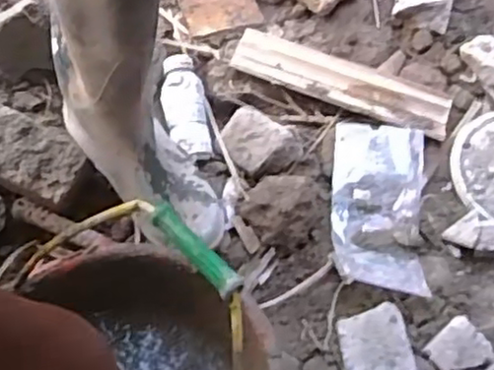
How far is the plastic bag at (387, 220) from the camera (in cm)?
81.2
